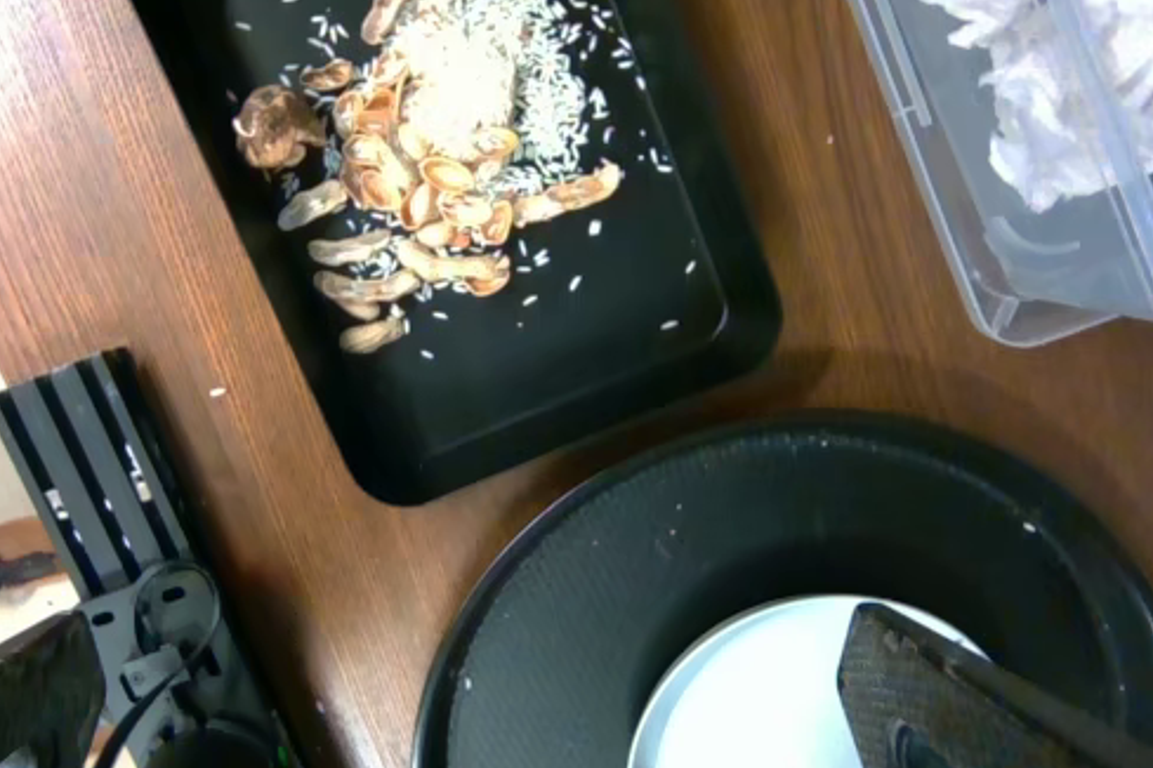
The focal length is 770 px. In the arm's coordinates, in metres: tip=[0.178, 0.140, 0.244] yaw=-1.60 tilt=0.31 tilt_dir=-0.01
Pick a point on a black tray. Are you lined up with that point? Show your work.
Black tray: pixel (442, 418)
Spot straight below the gripper: (480, 370)
Error right in the picture: about -0.017 m
Error up in the picture: about -0.023 m
Picture right, in the arm's axes = (cos(yaw), sin(yaw)) = (cos(-1.60), sin(-1.60)) = (-0.029, -1.000)
Picture up, in the arm's axes = (-sin(yaw), cos(yaw)) = (1.000, -0.029)
Move = error right * picture right + error up * picture up = -0.017 * (-0.029, -1.000) + (-0.023) * (1.000, -0.029) = (-0.023, 0.018) m
Goal = tip + move = (0.178, 0.140) + (-0.023, 0.018) = (0.155, 0.158) m
Length of the move = sqrt((-0.023)^2 + 0.018^2) = 0.029 m
Lined up (within 0.02 m)? 0.029 >= 0.02, so no
